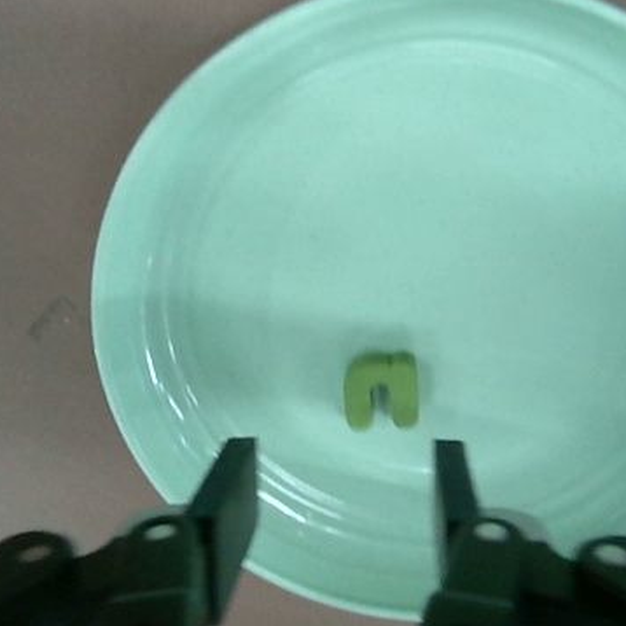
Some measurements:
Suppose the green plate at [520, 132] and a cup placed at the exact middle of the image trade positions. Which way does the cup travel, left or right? right
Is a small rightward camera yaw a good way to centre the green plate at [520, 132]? yes
